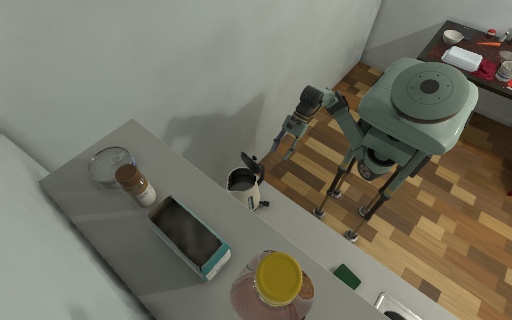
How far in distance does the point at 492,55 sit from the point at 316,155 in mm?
1636

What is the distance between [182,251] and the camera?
1.470 feet

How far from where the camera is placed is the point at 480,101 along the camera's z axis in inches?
109.21

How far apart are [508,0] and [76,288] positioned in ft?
10.747

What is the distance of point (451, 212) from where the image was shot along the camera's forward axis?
7.251ft

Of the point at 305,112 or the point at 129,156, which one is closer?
the point at 129,156

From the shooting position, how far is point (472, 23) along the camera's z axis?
2.413 meters

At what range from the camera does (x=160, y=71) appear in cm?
105.3

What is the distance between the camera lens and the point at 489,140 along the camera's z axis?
2647 mm

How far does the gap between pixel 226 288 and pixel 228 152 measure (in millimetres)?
1473

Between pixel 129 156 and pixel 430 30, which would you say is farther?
pixel 430 30

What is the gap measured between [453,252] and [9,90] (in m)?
2.682

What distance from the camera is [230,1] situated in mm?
1143

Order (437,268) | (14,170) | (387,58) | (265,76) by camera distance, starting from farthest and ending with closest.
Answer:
(387,58)
(437,268)
(265,76)
(14,170)

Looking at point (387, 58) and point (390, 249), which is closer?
point (390, 249)

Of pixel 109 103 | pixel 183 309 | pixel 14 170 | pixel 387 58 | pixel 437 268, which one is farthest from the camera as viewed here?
pixel 387 58

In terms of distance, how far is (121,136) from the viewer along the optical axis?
2.074ft

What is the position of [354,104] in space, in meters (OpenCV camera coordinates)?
(1.083, -0.610, 2.923)

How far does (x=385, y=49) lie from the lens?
10.032 ft

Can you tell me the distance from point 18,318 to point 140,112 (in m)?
1.026

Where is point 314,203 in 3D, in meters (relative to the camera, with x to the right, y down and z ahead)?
(0.495, 0.368, 2.250)

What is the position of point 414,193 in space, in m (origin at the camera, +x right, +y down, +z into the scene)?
(1.376, 0.291, 2.308)

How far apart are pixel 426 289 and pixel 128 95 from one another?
2.226 m
